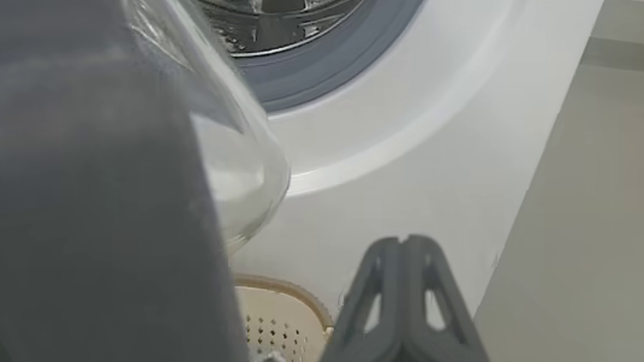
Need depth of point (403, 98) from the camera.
0.473 m
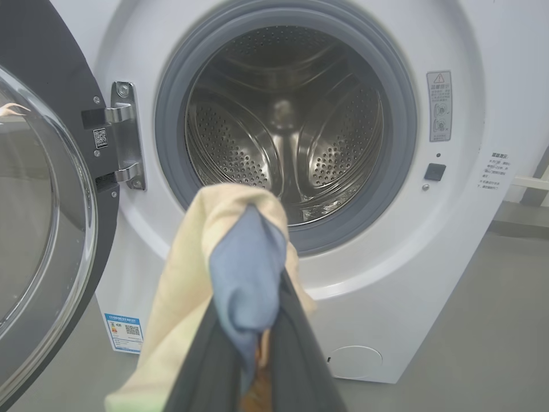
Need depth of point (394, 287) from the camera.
0.432 m
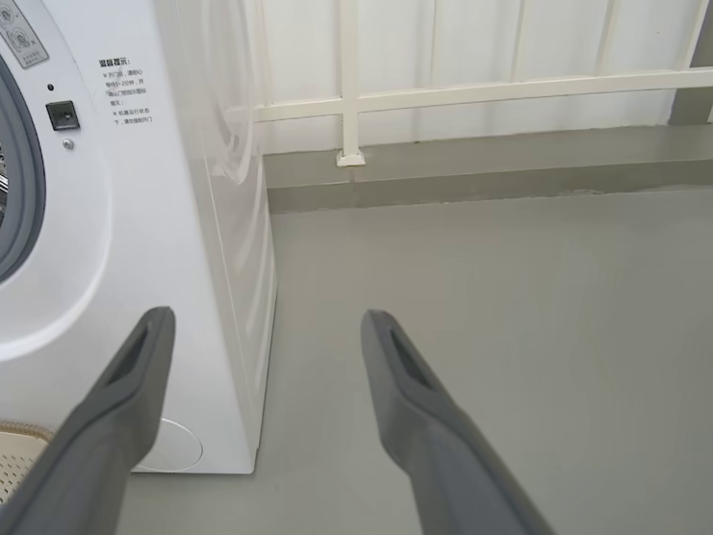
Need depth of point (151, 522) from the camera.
0.520 m
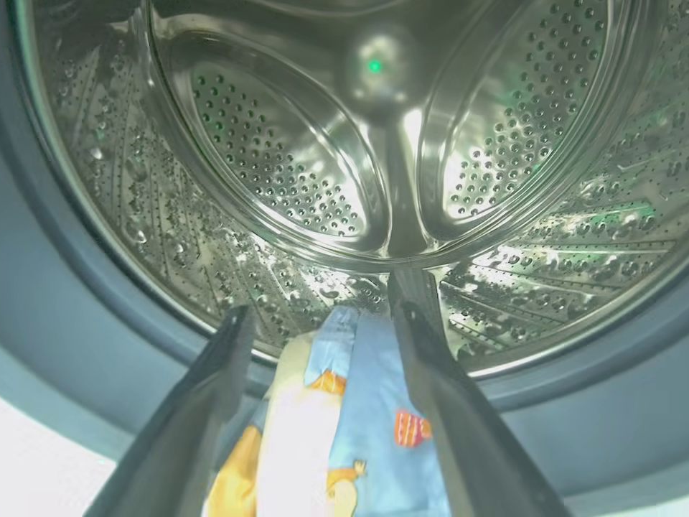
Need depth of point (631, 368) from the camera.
0.157 m
